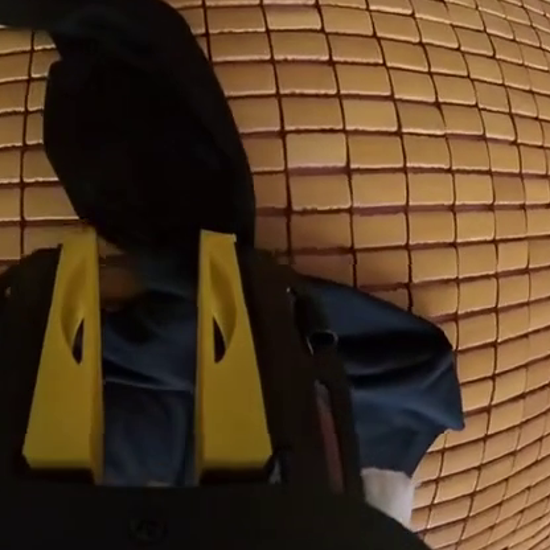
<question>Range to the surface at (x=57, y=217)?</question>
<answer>14.3 cm.</answer>
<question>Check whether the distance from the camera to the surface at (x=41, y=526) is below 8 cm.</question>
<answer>Yes.</answer>
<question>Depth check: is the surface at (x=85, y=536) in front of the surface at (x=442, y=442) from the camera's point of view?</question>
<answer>Yes.</answer>
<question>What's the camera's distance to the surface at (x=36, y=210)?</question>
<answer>14.1 cm.</answer>
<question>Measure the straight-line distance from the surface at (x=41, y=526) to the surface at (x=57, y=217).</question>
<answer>13.8 cm.</answer>
